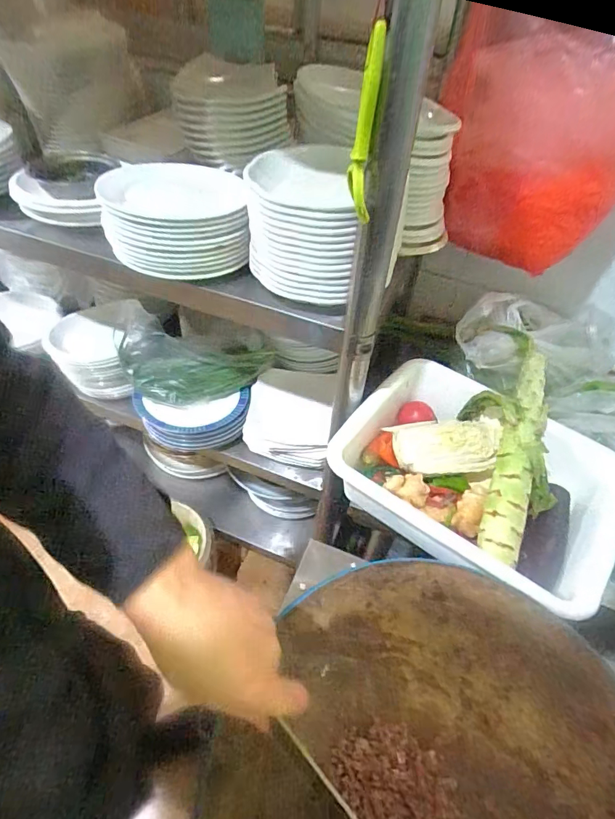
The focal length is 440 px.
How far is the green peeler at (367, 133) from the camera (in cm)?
41.6
